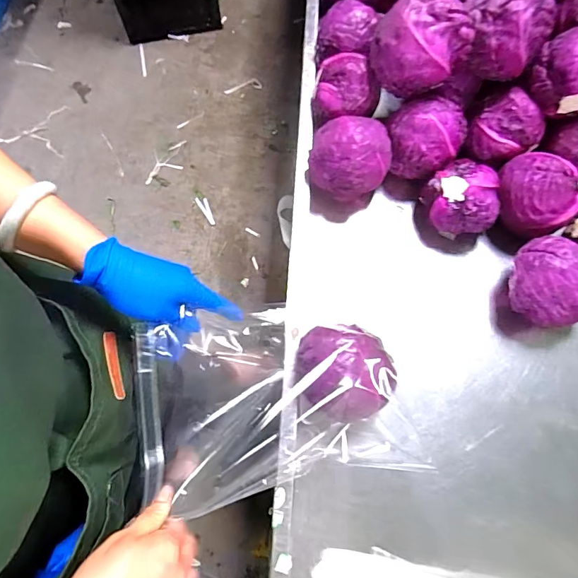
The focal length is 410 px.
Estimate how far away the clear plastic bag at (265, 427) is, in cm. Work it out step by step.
Edge pixels: (143, 466), (433, 466)
Actual size ≈ 34.1 cm
Apparent size = 433 - 143 = 290 px
Depth = focal length * actual size / apparent size = 410 * 34.1 / 290 = 48.2 cm
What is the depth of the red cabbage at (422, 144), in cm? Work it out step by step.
Edge pixels: (424, 98), (424, 179)
Actual size ≈ 11.8 cm
Apparent size = 179 - 98 = 81 px
Depth = focal length * actual size / apparent size = 410 * 11.8 / 81 = 59.7 cm
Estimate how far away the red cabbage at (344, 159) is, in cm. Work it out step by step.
Edge pixels: (349, 116), (349, 202)
Actual size ≈ 12.4 cm
Apparent size = 202 - 116 = 86 px
Depth = focal length * actual size / apparent size = 410 * 12.4 / 86 = 59.1 cm
